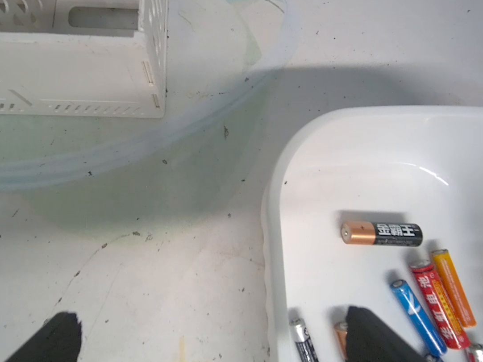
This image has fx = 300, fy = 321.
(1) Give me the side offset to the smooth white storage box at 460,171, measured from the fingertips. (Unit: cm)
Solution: 17.3 cm to the right.
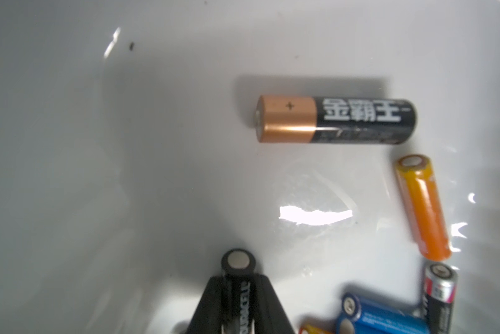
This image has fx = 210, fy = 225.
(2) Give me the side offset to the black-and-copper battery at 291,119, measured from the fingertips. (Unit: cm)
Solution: 1.6 cm to the right.
